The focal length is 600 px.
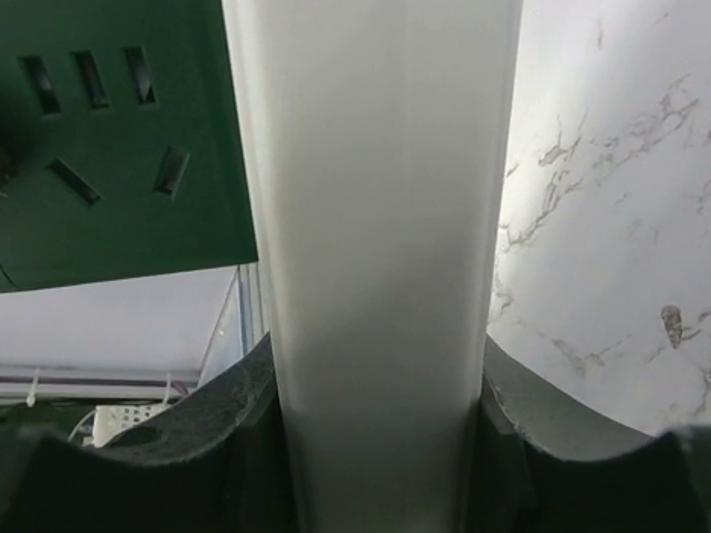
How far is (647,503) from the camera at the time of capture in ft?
0.13

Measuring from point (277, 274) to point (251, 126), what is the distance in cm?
1.9

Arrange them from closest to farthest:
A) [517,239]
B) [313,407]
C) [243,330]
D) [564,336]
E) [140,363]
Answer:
[313,407]
[564,336]
[517,239]
[243,330]
[140,363]

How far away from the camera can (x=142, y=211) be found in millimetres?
90

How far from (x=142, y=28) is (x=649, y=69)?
14.1 centimetres

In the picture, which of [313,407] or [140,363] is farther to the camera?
[140,363]

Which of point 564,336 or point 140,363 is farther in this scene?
point 140,363

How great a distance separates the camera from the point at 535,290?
0.644ft

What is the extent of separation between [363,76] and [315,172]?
12 mm

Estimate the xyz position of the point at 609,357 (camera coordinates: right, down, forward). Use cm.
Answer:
(7.2, 2.6, 16.4)

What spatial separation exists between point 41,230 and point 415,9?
0.06 metres

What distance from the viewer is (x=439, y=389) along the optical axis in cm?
8.5

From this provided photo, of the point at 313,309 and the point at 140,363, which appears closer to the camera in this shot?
the point at 313,309

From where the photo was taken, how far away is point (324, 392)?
0.277ft

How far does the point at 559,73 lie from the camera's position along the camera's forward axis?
194mm

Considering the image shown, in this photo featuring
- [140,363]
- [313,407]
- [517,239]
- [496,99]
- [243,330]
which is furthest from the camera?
[140,363]

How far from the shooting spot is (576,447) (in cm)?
6.4

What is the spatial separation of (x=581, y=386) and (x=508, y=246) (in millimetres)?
58

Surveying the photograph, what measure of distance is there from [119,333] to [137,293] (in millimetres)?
71

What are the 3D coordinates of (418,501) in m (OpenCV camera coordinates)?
(0.010, 0.038, 0.097)

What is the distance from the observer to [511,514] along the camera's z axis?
6.7cm

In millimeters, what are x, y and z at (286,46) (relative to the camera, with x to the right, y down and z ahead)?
(-7, -23, 60)

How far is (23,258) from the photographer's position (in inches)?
3.64
